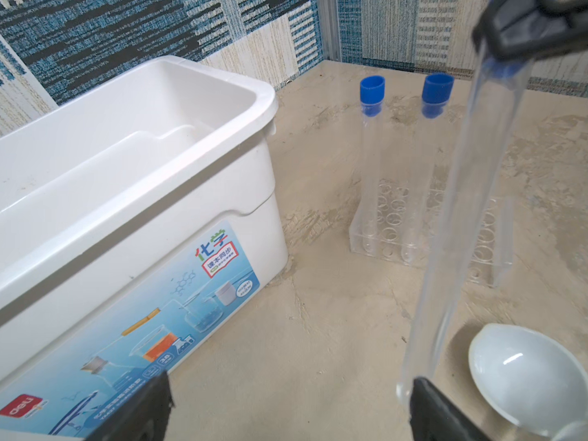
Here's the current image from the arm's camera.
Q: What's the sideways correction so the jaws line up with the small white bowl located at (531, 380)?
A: right by 170 millimetres
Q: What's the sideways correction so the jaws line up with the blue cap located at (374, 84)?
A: right by 57 millimetres
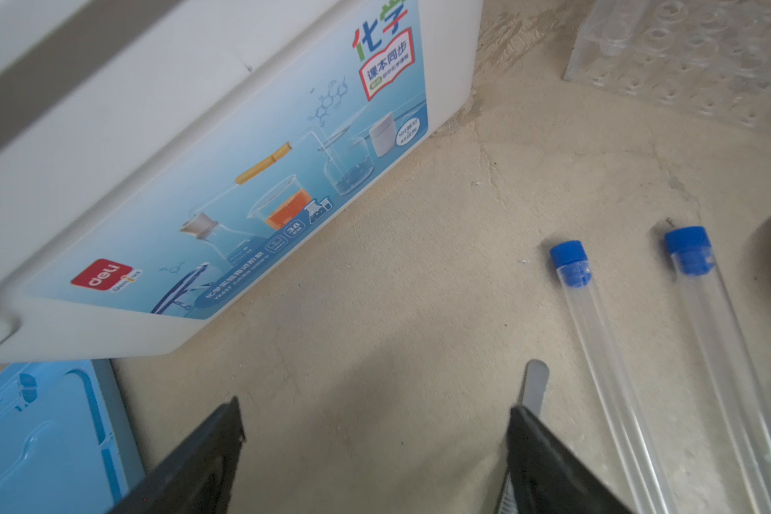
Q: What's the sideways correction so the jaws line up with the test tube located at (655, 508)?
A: right by 121 millimetres
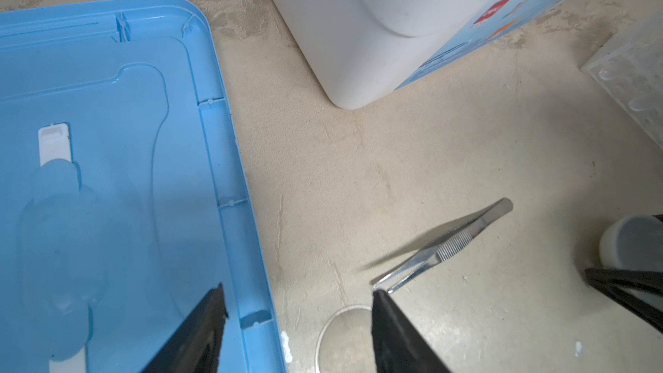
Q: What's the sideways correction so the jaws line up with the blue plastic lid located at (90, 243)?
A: left by 133 millimetres
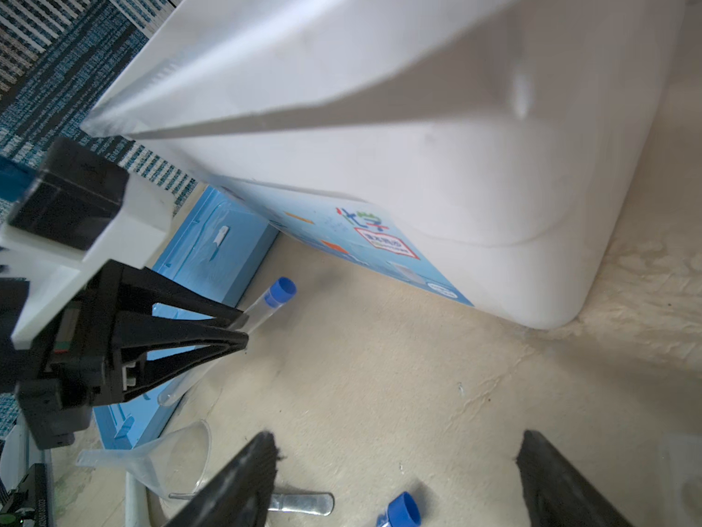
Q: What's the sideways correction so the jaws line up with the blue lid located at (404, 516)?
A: right by 4 millimetres
